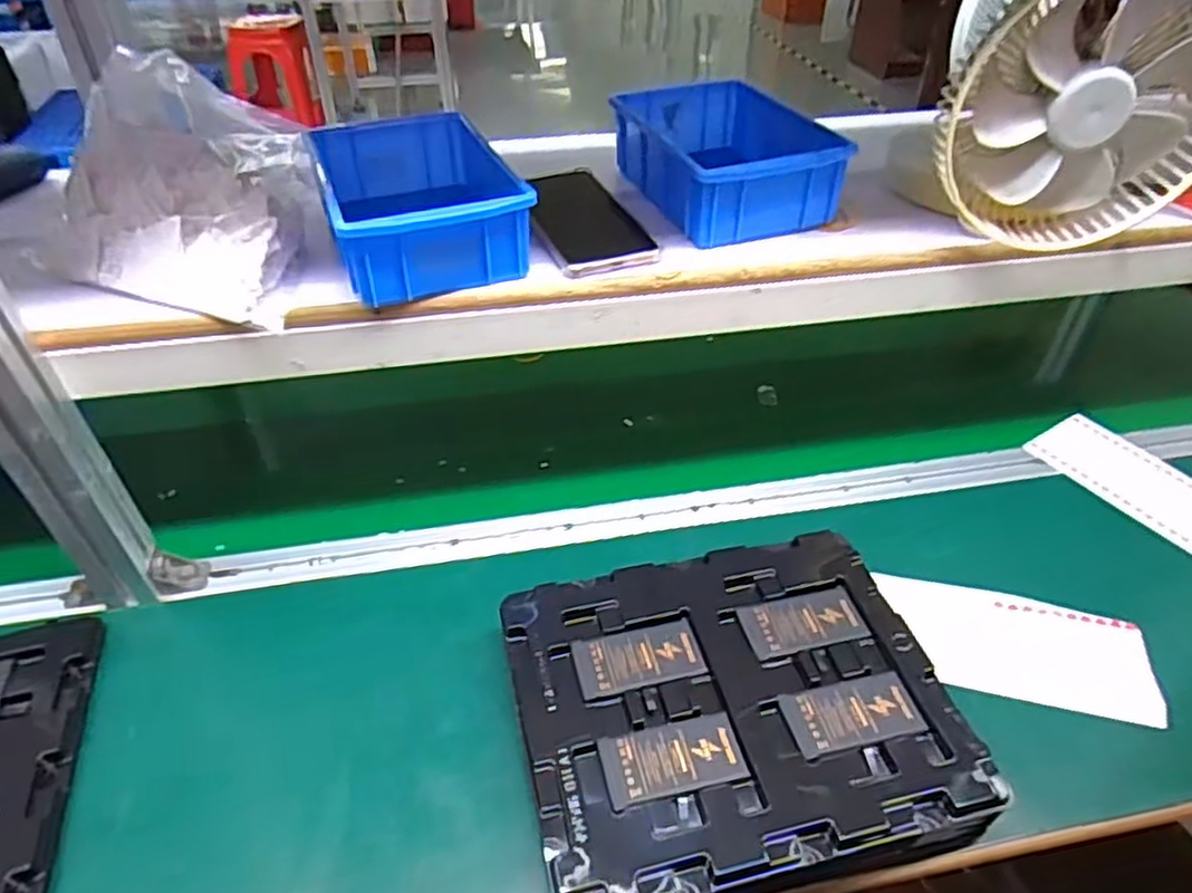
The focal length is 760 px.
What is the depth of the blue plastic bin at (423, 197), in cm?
58.1
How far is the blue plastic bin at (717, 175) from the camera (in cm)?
64.3
